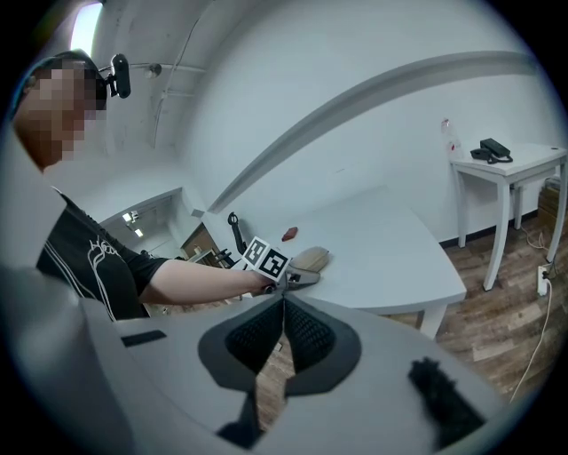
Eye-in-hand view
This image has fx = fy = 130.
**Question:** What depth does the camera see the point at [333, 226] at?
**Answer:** 67.2 centimetres.

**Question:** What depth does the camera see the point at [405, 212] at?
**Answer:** 40.9 centimetres.

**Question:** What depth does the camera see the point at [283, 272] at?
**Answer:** 29.8 centimetres.

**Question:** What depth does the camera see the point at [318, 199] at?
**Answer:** 124.3 centimetres.

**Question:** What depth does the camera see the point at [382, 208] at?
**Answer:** 55.2 centimetres.

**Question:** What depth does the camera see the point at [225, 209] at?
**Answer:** 213.8 centimetres.

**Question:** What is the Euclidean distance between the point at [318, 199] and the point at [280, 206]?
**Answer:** 46.6 centimetres.

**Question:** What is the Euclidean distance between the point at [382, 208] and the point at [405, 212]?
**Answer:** 14.7 centimetres.

